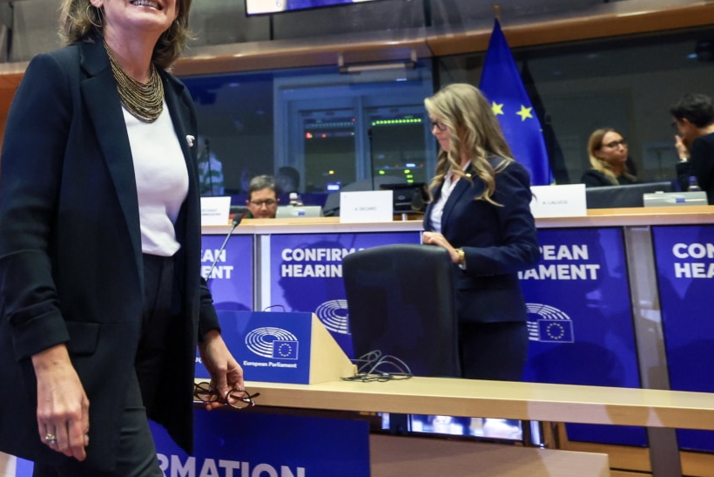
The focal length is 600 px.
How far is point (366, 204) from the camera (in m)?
2.828
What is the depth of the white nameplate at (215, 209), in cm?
302.3
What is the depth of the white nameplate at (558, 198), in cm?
252.7
